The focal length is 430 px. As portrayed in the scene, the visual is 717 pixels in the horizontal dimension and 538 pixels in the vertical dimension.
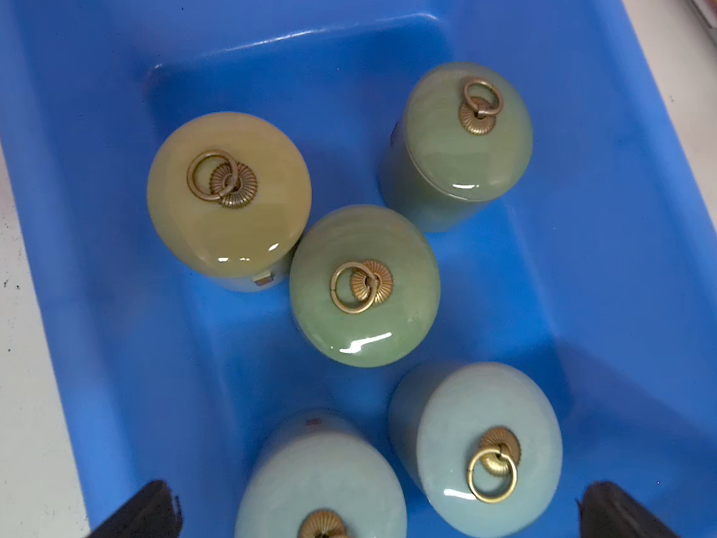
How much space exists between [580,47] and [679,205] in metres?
0.10

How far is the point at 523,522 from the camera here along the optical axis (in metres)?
0.21

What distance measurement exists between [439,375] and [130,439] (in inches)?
5.99

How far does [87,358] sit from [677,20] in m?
0.54

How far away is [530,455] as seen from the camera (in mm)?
212

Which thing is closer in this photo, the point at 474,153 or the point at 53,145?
the point at 53,145

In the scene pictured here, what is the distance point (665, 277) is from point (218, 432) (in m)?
0.28

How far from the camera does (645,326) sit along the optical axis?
24.7 cm

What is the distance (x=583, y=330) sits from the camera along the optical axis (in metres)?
0.29

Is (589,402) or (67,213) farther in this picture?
(589,402)

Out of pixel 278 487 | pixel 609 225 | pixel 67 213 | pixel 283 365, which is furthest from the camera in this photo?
pixel 283 365

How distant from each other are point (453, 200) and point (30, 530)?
0.31 meters

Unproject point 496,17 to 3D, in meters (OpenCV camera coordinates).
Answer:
(0.101, -0.171, 0.305)

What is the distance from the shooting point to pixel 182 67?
12.38 inches

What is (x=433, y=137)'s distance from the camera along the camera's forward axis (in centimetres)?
23.7

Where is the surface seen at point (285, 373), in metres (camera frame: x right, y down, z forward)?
(-0.048, 0.066, 0.294)

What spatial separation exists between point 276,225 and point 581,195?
19.3 cm

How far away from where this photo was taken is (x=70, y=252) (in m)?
0.17

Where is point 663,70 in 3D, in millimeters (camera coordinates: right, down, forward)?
(285, -173, 384)

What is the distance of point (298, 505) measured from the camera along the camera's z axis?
196mm

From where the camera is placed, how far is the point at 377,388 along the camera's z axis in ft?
0.99

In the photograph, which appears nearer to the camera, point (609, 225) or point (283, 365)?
point (609, 225)

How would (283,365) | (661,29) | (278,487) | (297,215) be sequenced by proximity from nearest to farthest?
(278,487) → (297,215) → (283,365) → (661,29)
